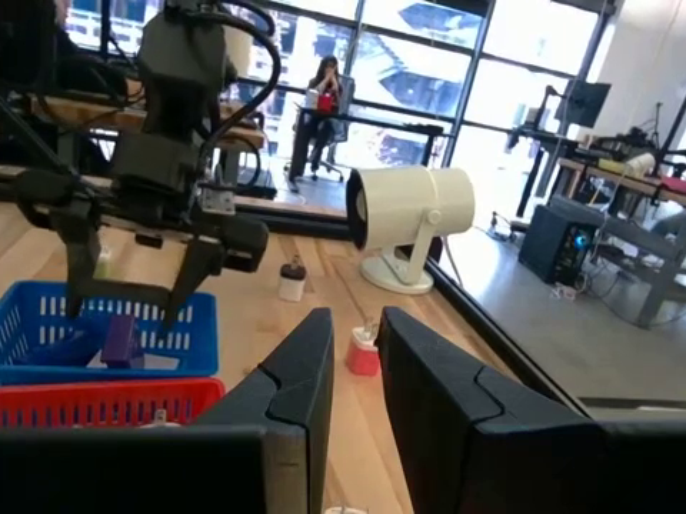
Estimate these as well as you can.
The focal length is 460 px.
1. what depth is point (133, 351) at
Approx. 11.7 inches
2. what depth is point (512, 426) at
Approx. 2.3 inches
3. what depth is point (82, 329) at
Approx. 14.3 inches
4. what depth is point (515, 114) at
Approx. 172.0 inches
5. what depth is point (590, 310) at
Approx. 122.9 inches
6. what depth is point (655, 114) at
Approx. 146.6 inches
